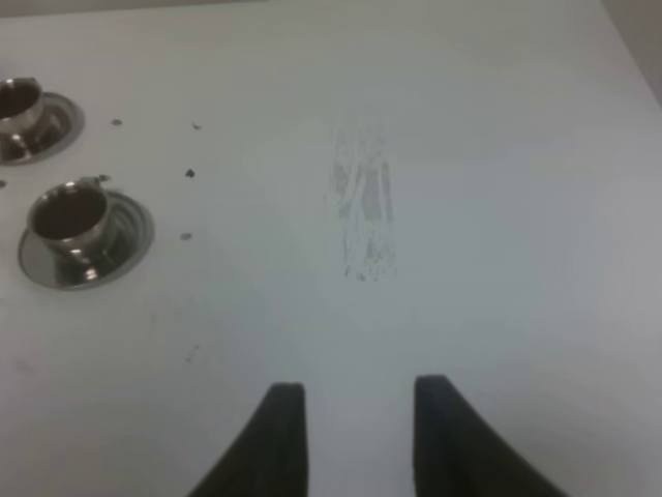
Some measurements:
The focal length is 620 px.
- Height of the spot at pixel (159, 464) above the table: 0.0 cm
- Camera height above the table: 36.6 cm
